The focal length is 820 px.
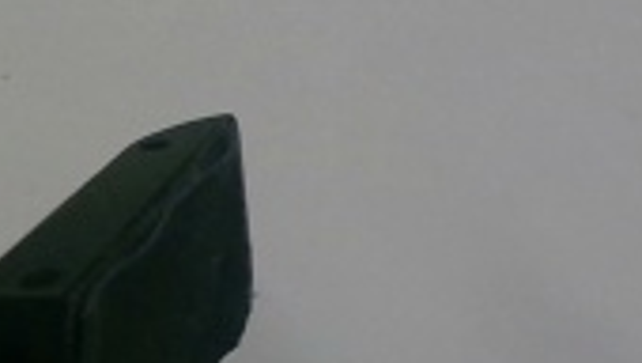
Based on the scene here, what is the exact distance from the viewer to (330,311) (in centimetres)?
18.2

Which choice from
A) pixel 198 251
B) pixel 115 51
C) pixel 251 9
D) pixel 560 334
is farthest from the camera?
pixel 251 9

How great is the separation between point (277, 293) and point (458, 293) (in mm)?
40

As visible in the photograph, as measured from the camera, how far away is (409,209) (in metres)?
0.204

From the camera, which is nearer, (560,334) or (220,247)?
(220,247)

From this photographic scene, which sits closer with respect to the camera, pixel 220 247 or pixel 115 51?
pixel 220 247

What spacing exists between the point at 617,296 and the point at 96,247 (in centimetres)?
15.1

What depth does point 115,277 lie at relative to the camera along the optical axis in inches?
2.79

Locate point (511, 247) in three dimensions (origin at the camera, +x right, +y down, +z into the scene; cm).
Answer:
(4.7, 1.6, 19.9)

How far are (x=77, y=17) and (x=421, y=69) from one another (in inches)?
3.74

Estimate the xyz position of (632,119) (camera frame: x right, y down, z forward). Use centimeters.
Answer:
(9.5, -1.9, 24.0)

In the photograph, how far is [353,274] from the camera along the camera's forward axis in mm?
189

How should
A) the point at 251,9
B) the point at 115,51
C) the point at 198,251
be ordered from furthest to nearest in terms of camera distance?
the point at 251,9 → the point at 115,51 → the point at 198,251

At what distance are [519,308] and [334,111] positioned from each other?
0.074 metres

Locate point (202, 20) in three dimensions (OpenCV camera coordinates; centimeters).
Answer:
(-3.3, -4.6, 24.4)

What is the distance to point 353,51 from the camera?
244 millimetres

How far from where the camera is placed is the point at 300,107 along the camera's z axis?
0.224 m

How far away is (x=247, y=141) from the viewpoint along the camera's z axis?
0.214m

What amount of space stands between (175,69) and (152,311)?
0.158 meters

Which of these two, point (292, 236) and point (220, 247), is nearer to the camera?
point (220, 247)

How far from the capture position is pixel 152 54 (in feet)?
0.759

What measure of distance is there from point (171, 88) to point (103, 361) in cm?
15.9

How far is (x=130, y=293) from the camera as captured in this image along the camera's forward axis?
0.074 meters
